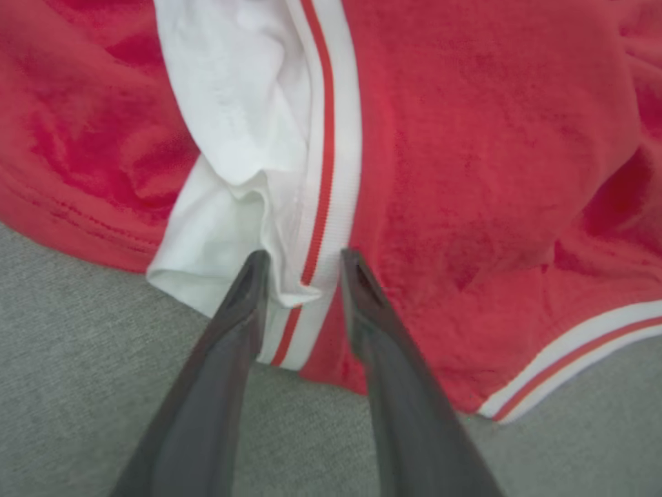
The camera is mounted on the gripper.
The distance from the camera to the white sleeve seen at (238, 104) is 10.9 cm.
In camera coordinates, pixel (189, 57) has a depth of 10.7 cm.
Measured in 3D, the distance from pixel (647, 261) to pixel (56, 81) is 25.2 cm.
From the lens, pixel (647, 261) is about 15.7 cm away.
Pixel (439, 308) lies at roughly 13.2 cm from the camera.
The distance from the camera to pixel (627, 448) comes out to 15.1 cm.
The z-distance from the camera to pixel (494, 59) is 11.3 cm.
The distance from the camera to pixel (56, 81) is 10.8 cm.
